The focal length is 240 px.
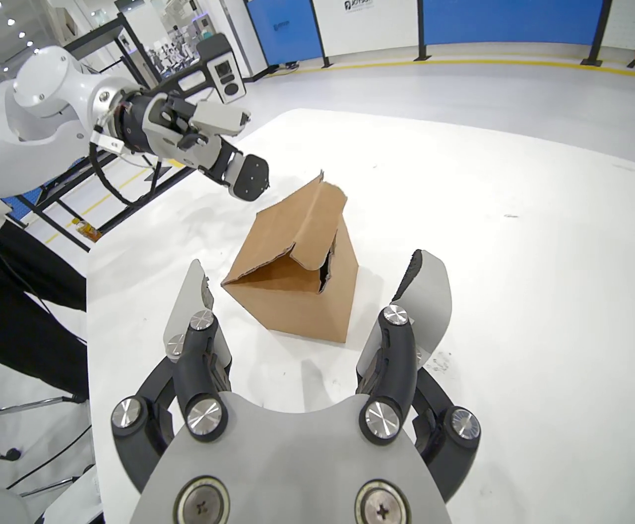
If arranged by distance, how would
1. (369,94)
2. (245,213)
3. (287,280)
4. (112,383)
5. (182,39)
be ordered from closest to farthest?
(287,280) → (112,383) → (245,213) → (369,94) → (182,39)

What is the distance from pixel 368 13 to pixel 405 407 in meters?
3.293

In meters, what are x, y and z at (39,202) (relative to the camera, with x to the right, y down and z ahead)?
(-0.998, -0.194, 0.894)

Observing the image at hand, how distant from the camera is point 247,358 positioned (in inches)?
8.75

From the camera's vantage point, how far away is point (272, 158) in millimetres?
468

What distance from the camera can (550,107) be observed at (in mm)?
1256

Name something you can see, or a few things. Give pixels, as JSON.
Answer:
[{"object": "carton", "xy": [297, 269]}]

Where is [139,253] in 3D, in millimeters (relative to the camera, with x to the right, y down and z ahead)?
(-269, 1, 400)

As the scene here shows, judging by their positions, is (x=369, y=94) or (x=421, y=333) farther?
(x=369, y=94)

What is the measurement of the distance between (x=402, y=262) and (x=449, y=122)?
66.12 inches

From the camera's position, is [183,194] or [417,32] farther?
[417,32]

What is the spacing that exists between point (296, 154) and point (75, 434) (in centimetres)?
133.5

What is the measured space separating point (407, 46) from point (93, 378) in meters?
3.252

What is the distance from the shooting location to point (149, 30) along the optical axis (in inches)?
123.16

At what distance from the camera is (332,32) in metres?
2.611

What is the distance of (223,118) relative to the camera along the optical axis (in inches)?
7.54

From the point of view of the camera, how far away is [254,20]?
10.156ft

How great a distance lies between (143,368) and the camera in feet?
0.823
